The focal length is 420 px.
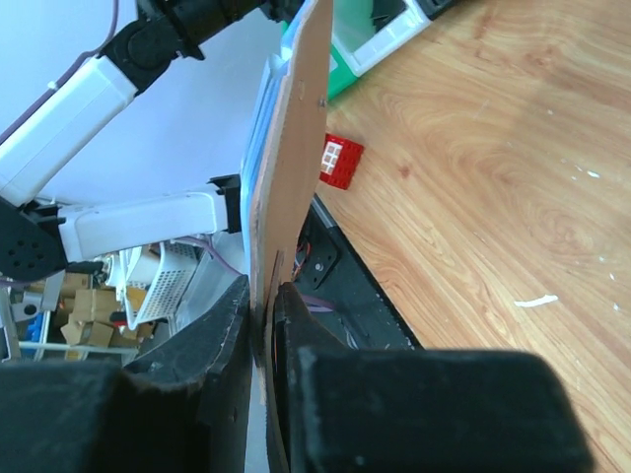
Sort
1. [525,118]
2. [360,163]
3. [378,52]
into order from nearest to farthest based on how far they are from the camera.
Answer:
[525,118], [378,52], [360,163]

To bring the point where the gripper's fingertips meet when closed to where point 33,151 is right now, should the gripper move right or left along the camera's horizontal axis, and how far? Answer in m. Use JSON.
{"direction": "left", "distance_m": 0.274}

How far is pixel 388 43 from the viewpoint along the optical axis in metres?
0.515

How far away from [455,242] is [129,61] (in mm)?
378

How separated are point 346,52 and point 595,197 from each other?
0.346m

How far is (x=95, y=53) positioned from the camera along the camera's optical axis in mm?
444

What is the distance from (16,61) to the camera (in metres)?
0.623

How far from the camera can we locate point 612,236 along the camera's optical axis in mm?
318

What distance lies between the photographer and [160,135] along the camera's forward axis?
776 mm

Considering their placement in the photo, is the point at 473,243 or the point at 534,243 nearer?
the point at 534,243

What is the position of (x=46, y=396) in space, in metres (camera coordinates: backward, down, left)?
(-0.031, 0.012, 0.020)

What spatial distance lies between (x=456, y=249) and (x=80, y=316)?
4.034 m

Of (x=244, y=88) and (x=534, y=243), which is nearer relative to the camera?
(x=534, y=243)

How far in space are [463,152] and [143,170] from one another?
616 mm

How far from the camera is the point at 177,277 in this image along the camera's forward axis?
3.192 ft

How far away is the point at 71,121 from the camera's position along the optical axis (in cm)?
41.8

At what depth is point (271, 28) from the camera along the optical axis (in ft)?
2.368

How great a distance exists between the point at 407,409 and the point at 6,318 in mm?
864

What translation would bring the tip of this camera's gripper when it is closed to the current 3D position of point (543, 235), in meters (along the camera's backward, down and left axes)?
(-0.209, -0.018, -0.203)

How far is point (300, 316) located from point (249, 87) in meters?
0.751

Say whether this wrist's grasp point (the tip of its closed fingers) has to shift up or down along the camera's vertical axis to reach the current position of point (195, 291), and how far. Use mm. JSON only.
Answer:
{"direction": "down", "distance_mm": 111}

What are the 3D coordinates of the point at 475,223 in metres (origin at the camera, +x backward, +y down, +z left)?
(-0.412, -0.013, -0.151)

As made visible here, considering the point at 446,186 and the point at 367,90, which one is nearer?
the point at 446,186

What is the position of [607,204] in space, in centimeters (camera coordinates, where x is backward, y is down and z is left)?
(-32.4, -2.4, -21.3)

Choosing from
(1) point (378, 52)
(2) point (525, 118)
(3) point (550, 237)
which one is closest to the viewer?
(3) point (550, 237)

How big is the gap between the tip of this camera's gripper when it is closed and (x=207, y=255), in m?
0.841

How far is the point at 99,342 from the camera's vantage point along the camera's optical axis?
3.841m
